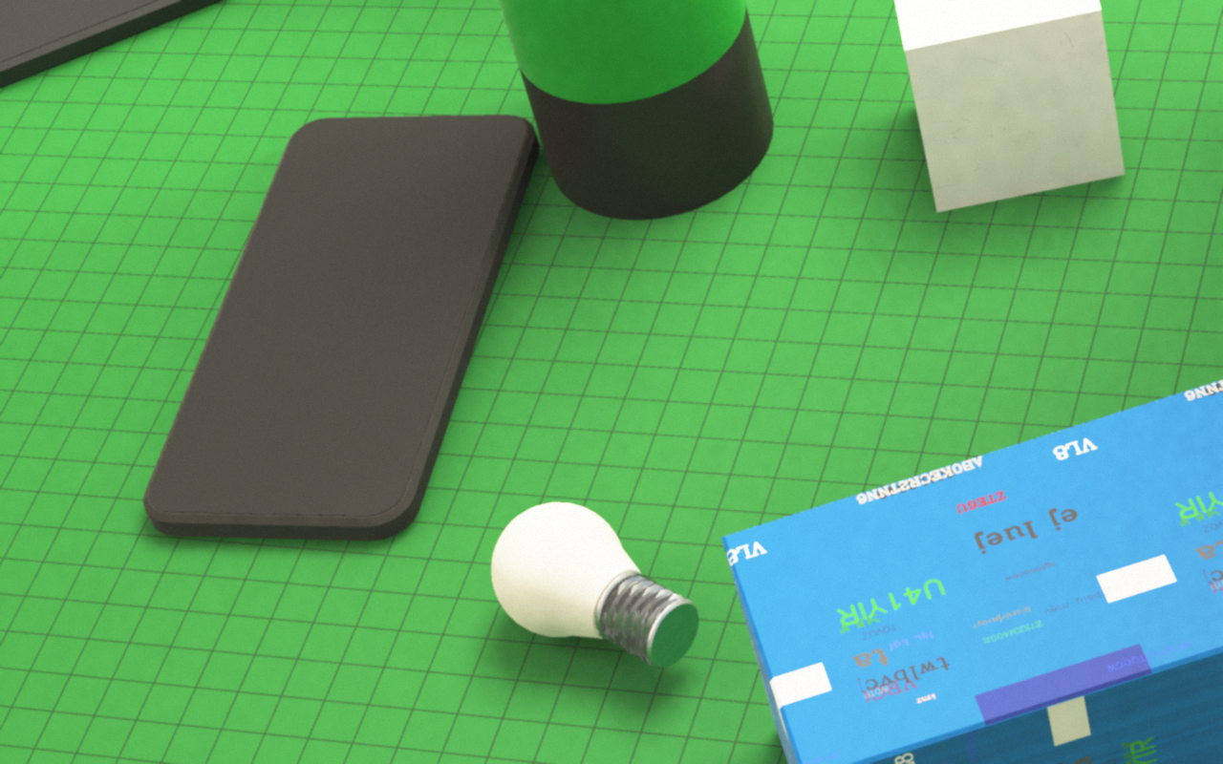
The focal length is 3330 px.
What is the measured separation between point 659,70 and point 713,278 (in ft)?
0.178

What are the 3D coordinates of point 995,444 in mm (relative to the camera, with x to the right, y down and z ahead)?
(89, 14, 771)

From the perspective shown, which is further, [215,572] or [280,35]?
[280,35]

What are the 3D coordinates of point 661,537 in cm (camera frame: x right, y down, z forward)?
(1.2, 3.6, 77.3)

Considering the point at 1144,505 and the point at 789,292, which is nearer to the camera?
the point at 1144,505

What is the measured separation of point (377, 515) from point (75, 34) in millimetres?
228

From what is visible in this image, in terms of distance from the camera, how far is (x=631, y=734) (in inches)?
28.88

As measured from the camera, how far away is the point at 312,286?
848mm

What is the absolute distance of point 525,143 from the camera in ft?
2.855

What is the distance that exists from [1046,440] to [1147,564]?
40 millimetres

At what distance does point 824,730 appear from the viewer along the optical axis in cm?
64.0

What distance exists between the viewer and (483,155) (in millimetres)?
870

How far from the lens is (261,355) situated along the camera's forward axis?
0.834 meters

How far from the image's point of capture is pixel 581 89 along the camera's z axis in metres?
0.822

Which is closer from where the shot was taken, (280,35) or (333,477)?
(333,477)

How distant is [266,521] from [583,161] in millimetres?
127

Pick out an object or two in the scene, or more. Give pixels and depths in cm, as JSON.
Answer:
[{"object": "bulb", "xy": [587, 585], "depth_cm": 73.5}, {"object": "phone", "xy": [345, 330], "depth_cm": 83.4}]

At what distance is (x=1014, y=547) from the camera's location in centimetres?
66.1
